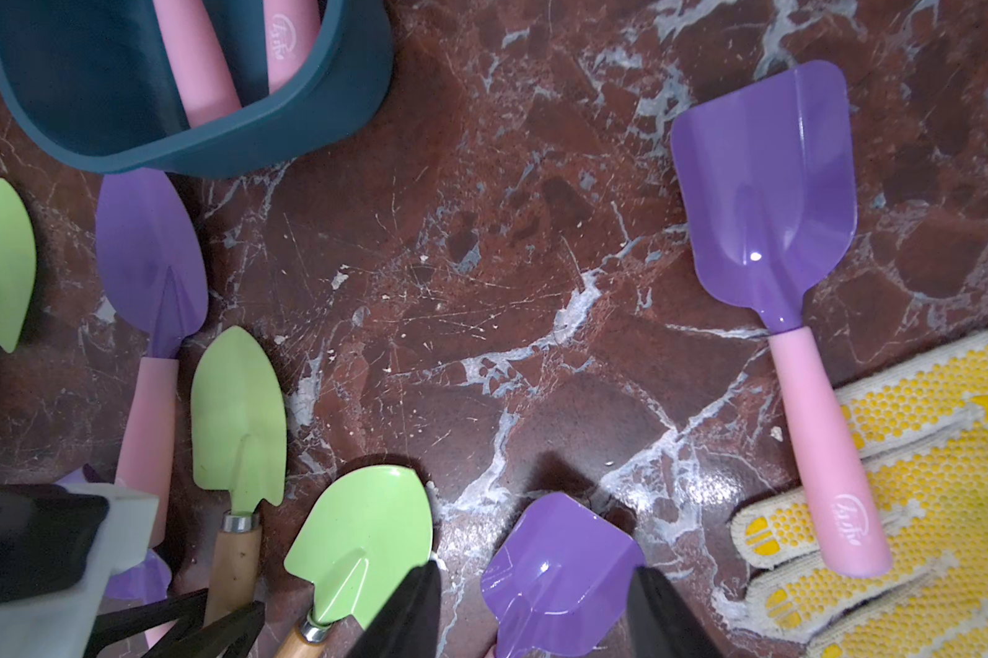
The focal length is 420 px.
1. Suppose a pointer is wrongly resting on the purple-bladed small shovel at pixel column 146, row 243 instead of the purple shovel at pixel column 555, row 579. To fix it, should it slide left or right in the picture?
a) right b) left
a) right
2. After a 90-degree counterclockwise rotation of the image, is the purple-bladed small shovel at pixel column 146, row 243 positioned below or above the purple shovel at pixel column 555, row 579?
a) above b) below
b) below
